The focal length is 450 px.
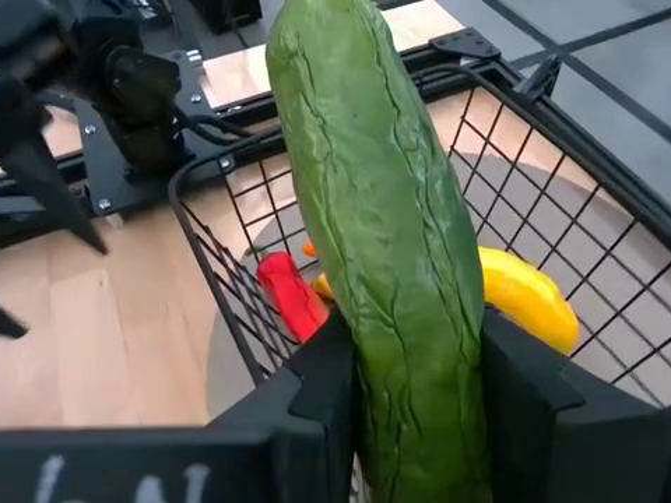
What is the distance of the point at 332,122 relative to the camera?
91mm

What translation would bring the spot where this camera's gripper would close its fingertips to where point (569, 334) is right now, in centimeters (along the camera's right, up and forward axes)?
(12.7, -3.4, 16.3)

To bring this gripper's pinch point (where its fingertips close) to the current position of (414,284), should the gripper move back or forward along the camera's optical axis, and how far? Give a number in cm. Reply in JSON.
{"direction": "back", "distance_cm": 2.5}

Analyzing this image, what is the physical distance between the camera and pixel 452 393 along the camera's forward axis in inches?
3.19

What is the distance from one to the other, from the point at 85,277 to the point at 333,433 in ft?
1.26

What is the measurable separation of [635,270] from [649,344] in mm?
89

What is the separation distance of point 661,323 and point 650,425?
1.187ft

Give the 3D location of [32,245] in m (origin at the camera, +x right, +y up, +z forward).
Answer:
(-0.262, 0.006, 0.414)

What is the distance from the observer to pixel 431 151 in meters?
0.09

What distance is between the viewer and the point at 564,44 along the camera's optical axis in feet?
6.94

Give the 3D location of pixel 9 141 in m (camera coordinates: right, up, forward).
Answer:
(-0.137, 0.046, 0.201)

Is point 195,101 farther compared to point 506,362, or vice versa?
point 195,101

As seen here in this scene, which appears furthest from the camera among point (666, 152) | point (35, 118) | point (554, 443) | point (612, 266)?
point (666, 152)

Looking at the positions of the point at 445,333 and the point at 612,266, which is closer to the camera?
the point at 445,333

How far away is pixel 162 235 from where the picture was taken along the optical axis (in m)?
0.41

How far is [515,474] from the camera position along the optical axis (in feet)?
0.23

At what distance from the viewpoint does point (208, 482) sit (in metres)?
0.04

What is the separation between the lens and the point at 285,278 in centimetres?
33.1

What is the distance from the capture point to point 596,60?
6.630 ft

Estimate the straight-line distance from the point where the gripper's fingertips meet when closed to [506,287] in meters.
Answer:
0.19

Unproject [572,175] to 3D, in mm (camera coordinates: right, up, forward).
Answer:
(222, 71, 406)

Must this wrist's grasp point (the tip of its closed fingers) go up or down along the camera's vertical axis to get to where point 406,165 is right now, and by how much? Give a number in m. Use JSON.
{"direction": "up", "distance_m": 0.035}

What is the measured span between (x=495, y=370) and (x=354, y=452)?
0.04m

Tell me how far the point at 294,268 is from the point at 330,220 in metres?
0.25

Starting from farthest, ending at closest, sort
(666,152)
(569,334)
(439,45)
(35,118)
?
(666,152) > (439,45) > (569,334) > (35,118)

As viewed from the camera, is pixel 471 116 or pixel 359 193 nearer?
pixel 359 193

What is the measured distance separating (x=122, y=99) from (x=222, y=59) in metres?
0.25
